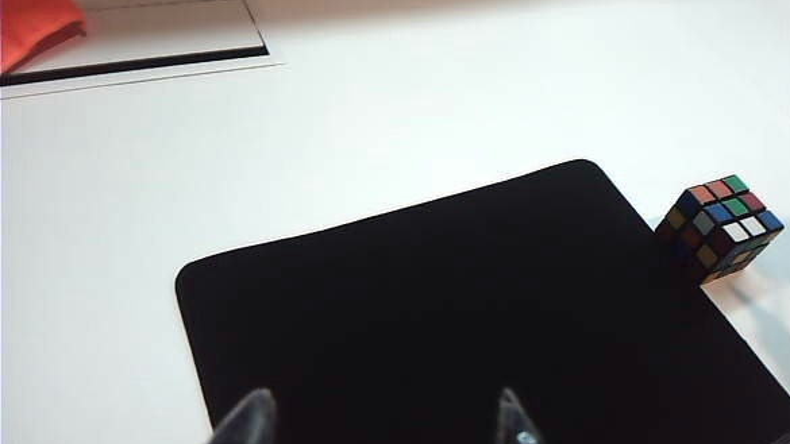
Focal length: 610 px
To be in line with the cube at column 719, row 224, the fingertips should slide 0.213 m to the right.
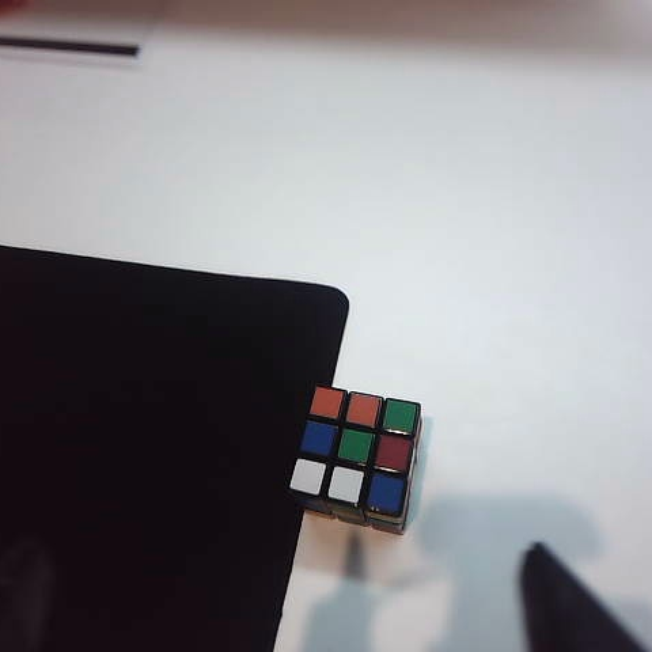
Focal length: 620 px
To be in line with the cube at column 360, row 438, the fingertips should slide 0.013 m to the right.
